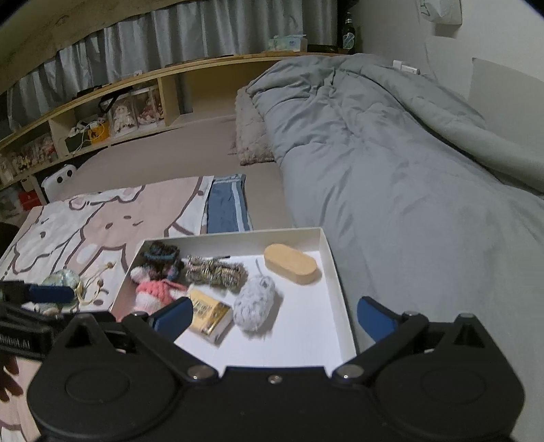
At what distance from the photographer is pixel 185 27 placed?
1.030m

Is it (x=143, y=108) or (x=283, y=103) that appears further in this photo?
(x=143, y=108)

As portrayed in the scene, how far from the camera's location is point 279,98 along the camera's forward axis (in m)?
0.698

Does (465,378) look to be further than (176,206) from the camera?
No

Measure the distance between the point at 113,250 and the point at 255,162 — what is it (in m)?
0.495

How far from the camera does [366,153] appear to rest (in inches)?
17.94

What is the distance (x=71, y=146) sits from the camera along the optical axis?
3.510ft

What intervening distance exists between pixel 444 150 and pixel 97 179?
106.8 cm

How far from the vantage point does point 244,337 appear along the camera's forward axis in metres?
0.313

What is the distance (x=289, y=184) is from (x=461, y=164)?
1.225 feet

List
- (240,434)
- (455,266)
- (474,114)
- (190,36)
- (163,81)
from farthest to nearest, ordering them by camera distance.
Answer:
(190,36), (163,81), (474,114), (455,266), (240,434)

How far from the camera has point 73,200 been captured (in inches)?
25.35

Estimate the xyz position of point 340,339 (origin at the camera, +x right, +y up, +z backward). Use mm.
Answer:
(86, -148, -288)

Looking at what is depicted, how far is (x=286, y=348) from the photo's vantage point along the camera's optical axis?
0.298 meters

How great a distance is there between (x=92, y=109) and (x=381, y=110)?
1524mm

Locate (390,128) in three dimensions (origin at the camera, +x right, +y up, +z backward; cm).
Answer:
(26.6, 21.4, -50.7)

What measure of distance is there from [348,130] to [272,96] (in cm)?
28.1

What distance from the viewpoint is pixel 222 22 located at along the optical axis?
103.7 centimetres

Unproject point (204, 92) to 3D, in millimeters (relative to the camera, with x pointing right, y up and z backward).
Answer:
(-365, 706, -1232)

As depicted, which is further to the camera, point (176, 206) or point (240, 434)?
point (176, 206)

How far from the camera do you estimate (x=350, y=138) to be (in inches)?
21.54

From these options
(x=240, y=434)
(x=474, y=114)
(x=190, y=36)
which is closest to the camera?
(x=240, y=434)

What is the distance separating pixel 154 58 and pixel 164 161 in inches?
32.24
